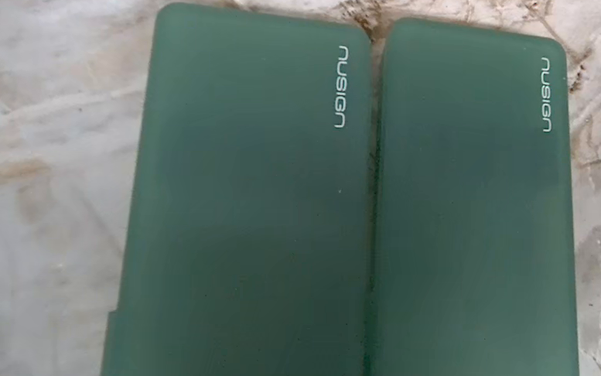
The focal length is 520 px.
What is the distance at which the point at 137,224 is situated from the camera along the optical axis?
0.162 meters

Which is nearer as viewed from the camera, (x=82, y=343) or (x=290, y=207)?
(x=290, y=207)

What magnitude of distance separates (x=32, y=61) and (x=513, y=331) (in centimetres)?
17.9

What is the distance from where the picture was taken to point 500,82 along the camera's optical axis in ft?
0.564

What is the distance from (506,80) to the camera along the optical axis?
172 mm

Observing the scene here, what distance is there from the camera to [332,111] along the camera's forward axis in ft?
0.554

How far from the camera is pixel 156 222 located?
0.162m

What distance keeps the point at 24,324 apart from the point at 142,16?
0.328 feet

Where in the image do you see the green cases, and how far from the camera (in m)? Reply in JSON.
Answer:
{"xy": [241, 243], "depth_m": 0.161}

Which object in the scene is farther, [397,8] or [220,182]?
[397,8]

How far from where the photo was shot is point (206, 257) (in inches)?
6.33

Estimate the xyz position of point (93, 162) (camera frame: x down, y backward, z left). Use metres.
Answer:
(-0.008, -0.193, 0.065)

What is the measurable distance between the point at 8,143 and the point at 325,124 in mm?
102

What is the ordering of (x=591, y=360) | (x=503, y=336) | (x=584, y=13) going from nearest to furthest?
(x=503, y=336) < (x=591, y=360) < (x=584, y=13)

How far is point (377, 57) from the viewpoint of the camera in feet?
0.653

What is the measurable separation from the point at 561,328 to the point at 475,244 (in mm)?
39

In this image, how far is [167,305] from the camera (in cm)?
15.8

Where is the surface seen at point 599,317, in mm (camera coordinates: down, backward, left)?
(48, -184, -116)
